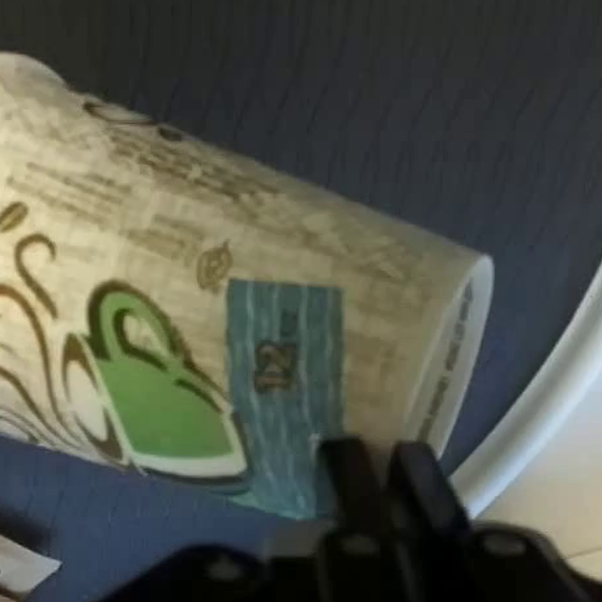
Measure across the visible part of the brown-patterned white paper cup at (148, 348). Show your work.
Physical size ≈ 6.3 cm
Edge pixels: (115, 467), (206, 144)
Apparent size = √((206 - 115)² + (467 - 144)²) = 336 px
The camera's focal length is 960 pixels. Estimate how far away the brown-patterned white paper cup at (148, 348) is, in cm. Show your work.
Depth = focal length × physical size / apparent size = 960 × 6.3 / 336 = 18.0 cm
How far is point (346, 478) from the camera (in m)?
0.150
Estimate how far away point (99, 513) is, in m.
0.327
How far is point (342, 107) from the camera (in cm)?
26.1
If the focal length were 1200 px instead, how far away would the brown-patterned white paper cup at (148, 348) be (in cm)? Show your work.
Depth = focal length × physical size / apparent size = 1200 × 6.3 / 336 = 22.5 cm
